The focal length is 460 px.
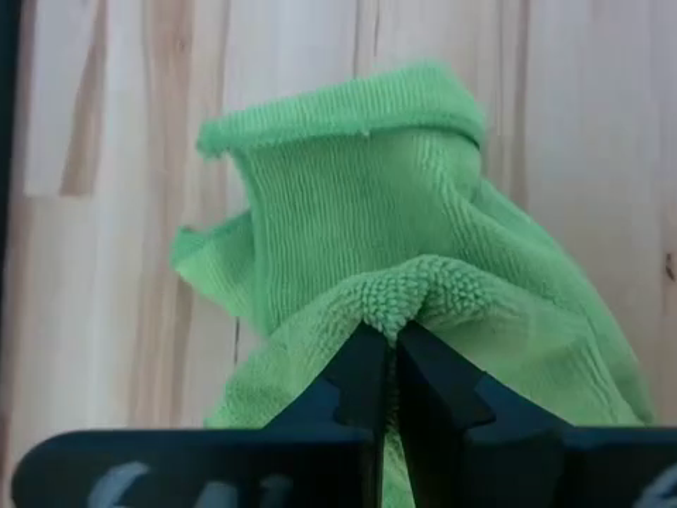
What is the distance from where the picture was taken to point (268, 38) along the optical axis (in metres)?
0.209

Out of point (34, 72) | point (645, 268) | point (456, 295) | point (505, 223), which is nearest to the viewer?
point (456, 295)

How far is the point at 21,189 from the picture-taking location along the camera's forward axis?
23.1 cm

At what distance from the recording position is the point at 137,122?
0.220m

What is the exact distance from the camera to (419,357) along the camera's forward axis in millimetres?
81

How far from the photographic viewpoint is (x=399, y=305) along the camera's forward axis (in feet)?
0.345

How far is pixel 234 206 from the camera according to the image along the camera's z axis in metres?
0.208

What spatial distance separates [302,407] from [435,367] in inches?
0.99

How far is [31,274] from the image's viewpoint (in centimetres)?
22.7

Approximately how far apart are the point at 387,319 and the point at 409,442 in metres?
0.026

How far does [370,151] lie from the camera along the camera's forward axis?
0.147 metres

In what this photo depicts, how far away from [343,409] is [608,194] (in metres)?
0.162

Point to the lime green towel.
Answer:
(397, 268)

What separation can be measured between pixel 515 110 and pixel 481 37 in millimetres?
35

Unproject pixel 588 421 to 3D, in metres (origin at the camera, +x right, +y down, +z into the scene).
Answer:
(0.069, 0.046, 0.123)

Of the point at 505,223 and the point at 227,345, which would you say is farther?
the point at 227,345

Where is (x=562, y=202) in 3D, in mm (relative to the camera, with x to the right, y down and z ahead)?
(89, -20, 180)
